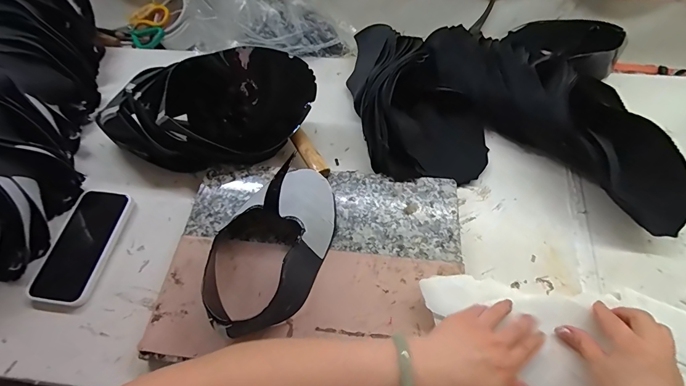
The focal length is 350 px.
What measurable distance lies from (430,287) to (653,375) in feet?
0.69

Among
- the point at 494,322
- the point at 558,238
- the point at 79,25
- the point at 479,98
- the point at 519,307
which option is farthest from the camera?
the point at 79,25

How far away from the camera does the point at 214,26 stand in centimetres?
71.3

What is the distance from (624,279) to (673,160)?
0.17 m

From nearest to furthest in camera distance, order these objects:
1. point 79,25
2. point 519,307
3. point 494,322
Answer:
point 494,322
point 519,307
point 79,25

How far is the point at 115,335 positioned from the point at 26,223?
0.20 meters

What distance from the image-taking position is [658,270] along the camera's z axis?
460mm

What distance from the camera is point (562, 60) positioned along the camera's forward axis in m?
0.52

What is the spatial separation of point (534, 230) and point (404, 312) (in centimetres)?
23.1

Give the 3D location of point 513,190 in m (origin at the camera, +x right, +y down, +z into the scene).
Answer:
(0.261, -0.004, 0.532)

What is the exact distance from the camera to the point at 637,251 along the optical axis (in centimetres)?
47.5

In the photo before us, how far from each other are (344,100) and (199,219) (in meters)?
0.32

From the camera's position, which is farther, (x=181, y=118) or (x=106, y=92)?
(x=106, y=92)

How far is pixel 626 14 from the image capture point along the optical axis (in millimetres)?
656

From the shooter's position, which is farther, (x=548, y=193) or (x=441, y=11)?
(x=441, y=11)

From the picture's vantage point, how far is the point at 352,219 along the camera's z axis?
486 millimetres

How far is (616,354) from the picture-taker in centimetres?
34.3

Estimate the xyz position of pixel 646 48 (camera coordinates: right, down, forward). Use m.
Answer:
(0.604, -0.288, 0.692)

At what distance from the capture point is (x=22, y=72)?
1.666 ft

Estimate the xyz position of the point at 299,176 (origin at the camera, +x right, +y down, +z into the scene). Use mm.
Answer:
(-62, -23, 492)

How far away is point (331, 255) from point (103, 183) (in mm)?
377

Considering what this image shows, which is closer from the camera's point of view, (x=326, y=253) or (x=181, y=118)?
(x=326, y=253)

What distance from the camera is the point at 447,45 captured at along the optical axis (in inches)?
25.08
